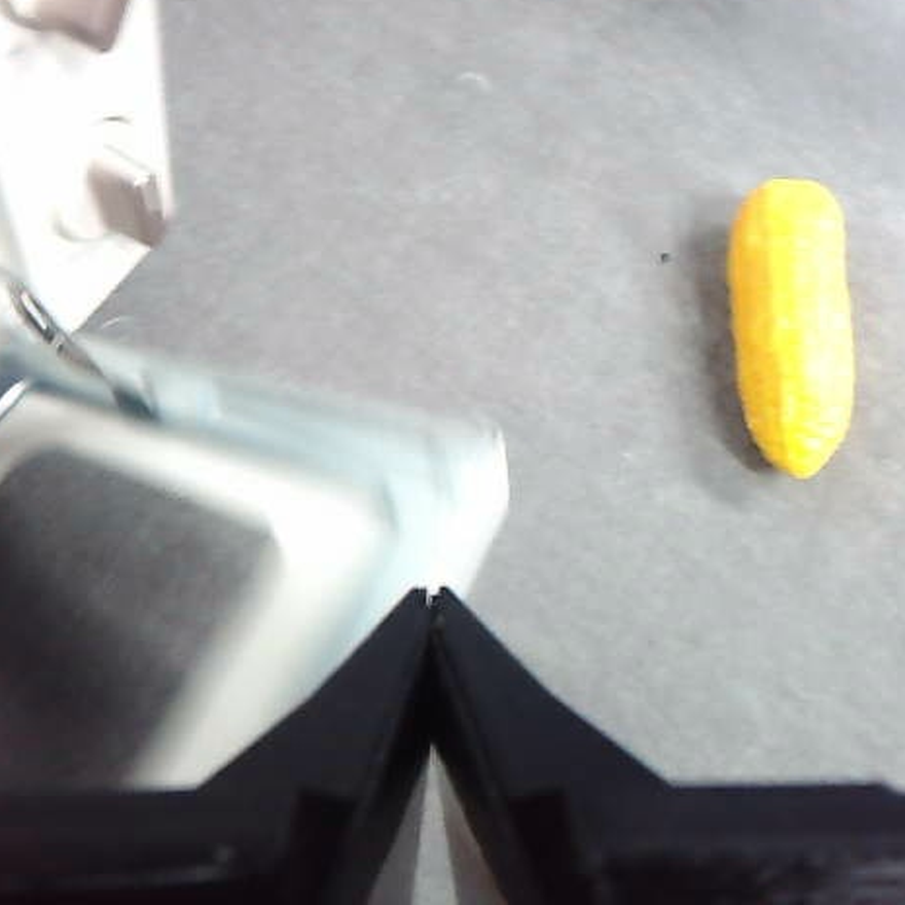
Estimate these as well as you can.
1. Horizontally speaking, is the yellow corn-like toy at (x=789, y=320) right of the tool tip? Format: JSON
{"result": true}
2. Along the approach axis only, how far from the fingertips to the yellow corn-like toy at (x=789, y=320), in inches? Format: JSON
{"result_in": 9.0}
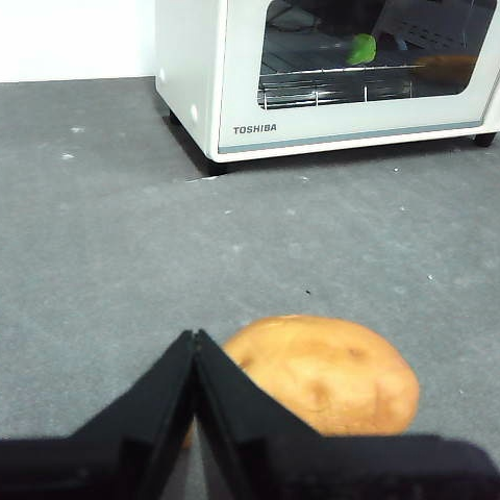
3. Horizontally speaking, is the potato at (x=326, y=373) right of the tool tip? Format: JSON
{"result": true}
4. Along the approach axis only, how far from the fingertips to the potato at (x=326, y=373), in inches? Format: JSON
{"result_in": 2.2}
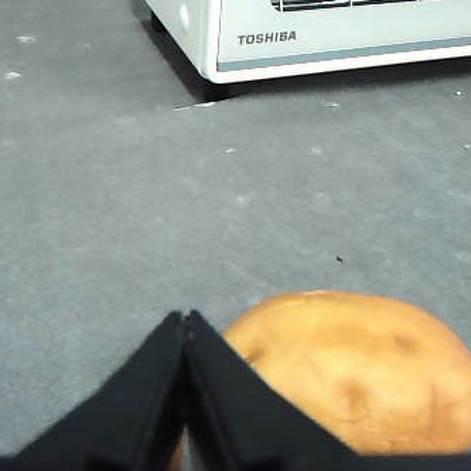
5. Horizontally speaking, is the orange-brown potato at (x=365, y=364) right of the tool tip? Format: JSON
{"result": true}
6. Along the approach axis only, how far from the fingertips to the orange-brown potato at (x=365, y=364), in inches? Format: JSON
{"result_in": 2.2}
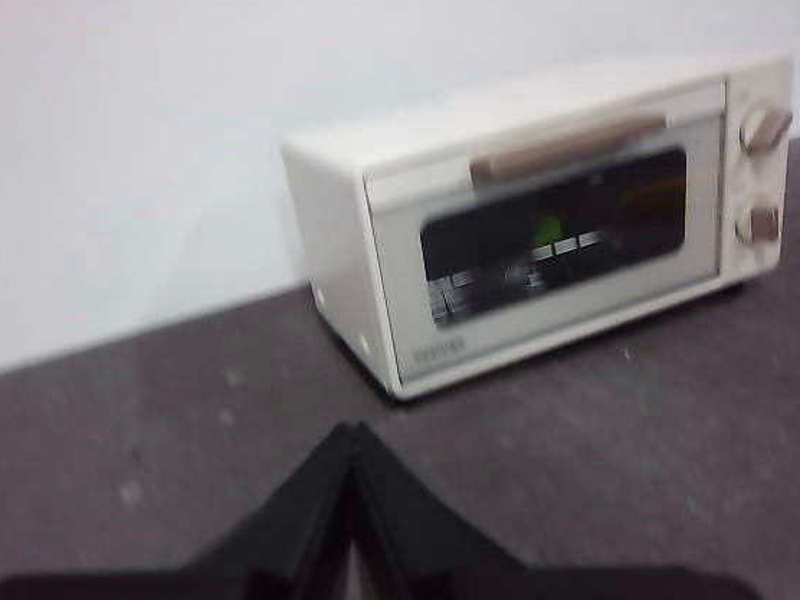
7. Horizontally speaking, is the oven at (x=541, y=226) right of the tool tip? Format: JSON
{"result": true}
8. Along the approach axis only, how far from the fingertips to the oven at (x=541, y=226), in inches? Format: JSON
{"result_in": 14.4}
